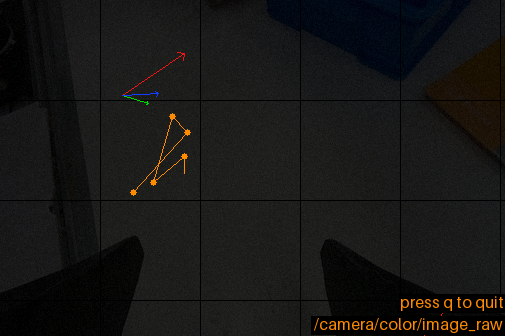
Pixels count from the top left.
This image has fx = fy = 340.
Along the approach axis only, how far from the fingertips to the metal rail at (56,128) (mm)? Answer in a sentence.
The gripper's remaining advance to be level with the metal rail at (56,128) is 270mm.
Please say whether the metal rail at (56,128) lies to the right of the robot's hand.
Nope
